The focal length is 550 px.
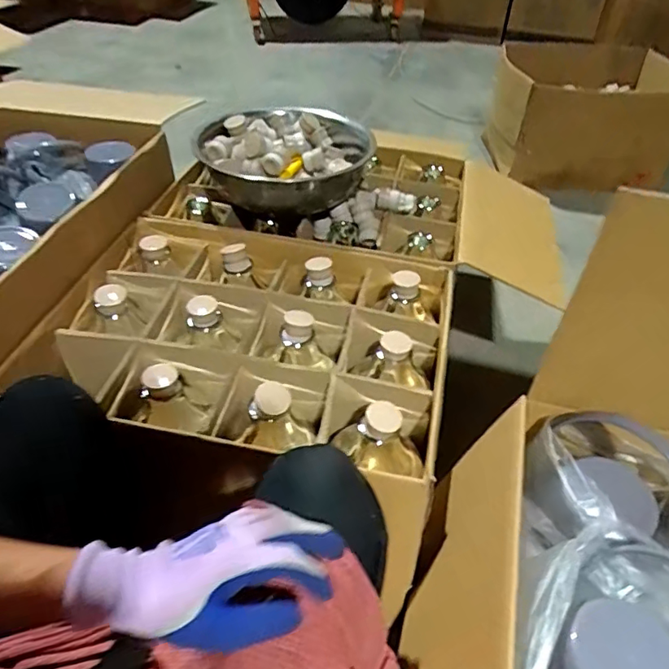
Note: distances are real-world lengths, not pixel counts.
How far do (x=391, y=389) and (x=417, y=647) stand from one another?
0.959ft

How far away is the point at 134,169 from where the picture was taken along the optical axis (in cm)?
94.3

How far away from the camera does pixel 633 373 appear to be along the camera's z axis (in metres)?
0.54

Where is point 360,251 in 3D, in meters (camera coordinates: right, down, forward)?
(0.044, -0.139, 0.912)

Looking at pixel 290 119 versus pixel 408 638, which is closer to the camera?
pixel 408 638

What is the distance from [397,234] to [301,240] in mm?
197

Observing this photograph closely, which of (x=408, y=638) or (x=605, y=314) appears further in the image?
(x=408, y=638)

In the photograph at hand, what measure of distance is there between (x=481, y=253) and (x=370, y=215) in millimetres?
203

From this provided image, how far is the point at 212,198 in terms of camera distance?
102.5cm

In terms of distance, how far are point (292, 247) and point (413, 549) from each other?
51.9 cm

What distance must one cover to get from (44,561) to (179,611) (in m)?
0.09

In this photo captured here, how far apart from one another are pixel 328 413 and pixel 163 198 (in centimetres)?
52.8

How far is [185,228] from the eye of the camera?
0.91 m

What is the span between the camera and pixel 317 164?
3.241 feet

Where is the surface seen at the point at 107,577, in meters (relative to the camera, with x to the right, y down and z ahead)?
(-0.146, 0.157, 0.354)

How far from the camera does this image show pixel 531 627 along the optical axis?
447mm

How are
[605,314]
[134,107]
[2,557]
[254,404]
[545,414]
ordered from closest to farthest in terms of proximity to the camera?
[2,557] → [605,314] → [545,414] → [254,404] → [134,107]

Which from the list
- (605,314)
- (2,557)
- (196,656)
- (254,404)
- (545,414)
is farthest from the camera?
(254,404)

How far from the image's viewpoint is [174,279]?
2.688ft

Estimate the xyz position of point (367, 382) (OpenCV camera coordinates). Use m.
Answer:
(0.043, 0.063, 0.718)

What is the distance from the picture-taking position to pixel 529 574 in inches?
19.83

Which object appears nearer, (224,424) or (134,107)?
(224,424)

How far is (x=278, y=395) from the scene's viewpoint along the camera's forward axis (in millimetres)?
658
